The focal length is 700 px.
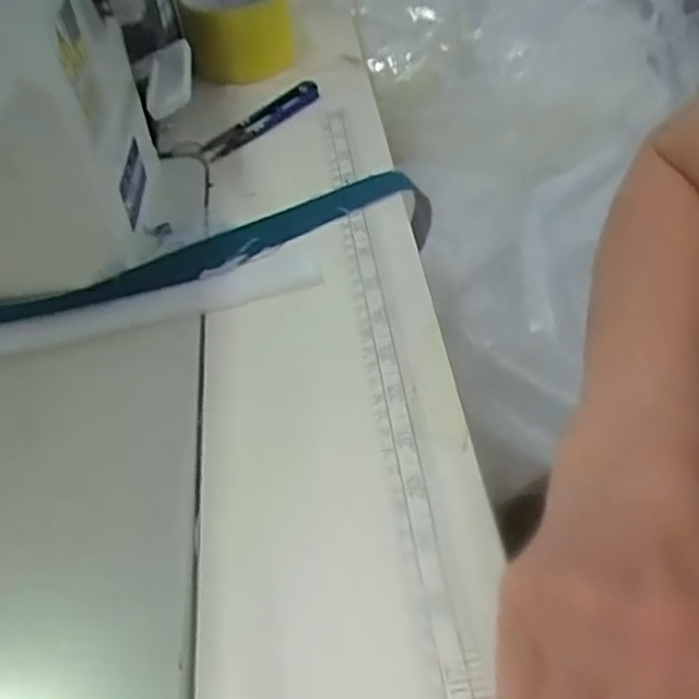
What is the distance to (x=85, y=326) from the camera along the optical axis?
362 mm

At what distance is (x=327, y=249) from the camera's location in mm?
404

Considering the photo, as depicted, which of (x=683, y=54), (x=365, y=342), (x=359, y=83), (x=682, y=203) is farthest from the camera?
(x=683, y=54)

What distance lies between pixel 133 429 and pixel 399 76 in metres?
0.597

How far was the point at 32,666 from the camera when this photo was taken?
0.292 metres

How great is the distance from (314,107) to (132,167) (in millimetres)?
163

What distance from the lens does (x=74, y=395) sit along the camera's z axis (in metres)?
0.355

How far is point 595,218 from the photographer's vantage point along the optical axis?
0.564m

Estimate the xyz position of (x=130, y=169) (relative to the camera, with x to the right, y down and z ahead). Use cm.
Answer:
(-12.8, -10.5, 40.9)

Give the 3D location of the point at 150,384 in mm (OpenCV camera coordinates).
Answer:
(-104, 19, 364)

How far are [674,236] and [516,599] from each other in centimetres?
18.7

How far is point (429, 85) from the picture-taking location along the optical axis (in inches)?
31.25

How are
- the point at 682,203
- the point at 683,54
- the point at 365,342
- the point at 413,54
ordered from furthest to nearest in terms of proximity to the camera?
the point at 413,54
the point at 683,54
the point at 365,342
the point at 682,203

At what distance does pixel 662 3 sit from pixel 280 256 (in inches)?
18.60

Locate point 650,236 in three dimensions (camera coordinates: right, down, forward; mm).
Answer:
(135, -51, 313)

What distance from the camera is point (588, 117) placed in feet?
2.204

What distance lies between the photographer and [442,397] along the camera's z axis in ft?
1.074

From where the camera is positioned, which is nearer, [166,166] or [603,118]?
[166,166]

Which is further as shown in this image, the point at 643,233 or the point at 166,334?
the point at 166,334

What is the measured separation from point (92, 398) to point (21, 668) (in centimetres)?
12.7

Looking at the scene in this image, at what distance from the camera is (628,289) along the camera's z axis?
11.89 inches

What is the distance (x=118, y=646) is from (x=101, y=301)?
6.67 inches

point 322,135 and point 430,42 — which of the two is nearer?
point 322,135
